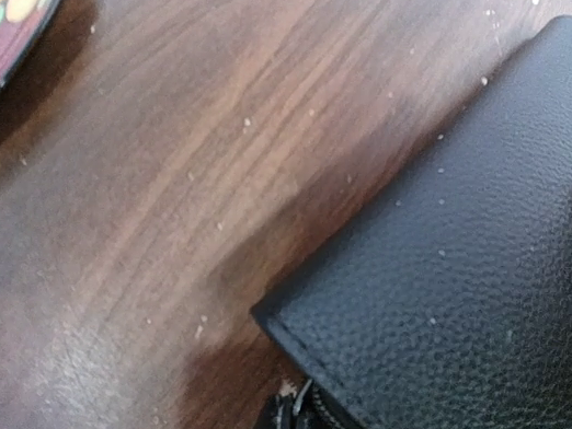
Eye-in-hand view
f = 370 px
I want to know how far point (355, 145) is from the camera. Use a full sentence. Point (355, 145) has a depth from the camera of 12.7 cm.
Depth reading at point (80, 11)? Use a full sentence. In this image, the depth of point (80, 11) is roughly 11.3 cm.
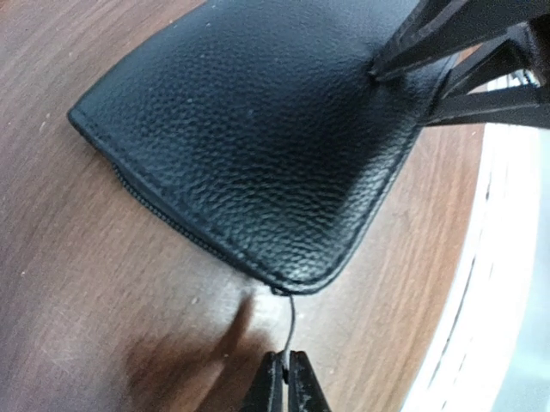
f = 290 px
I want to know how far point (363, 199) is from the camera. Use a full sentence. Point (363, 199) has a depth from the camera of 8.8 cm.
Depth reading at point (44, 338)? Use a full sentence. In this image, the depth of point (44, 338) is roughly 7.1 cm.
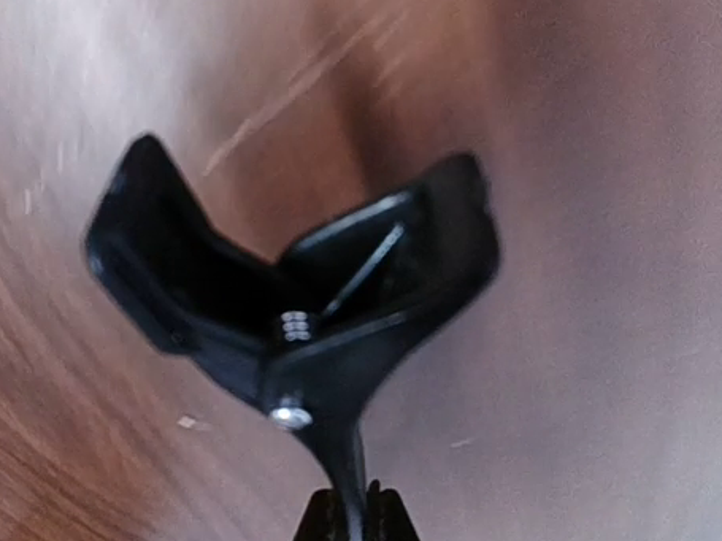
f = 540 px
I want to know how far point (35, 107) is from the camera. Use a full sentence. Point (35, 107) has a depth from the camera of 6.2 cm.
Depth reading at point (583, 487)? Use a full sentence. In this image, the depth of point (583, 487) is roughly 14.2 cm.
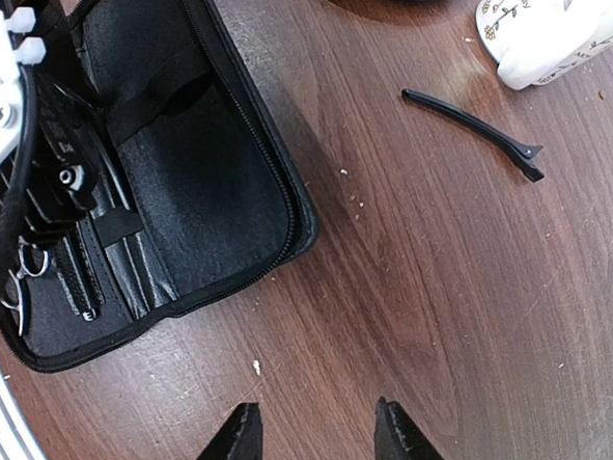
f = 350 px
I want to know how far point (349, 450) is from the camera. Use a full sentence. Point (349, 450) has a depth from the camera of 19.3 cm.
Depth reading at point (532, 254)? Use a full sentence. In this image, the depth of point (532, 254) is roughly 21.6 cm.
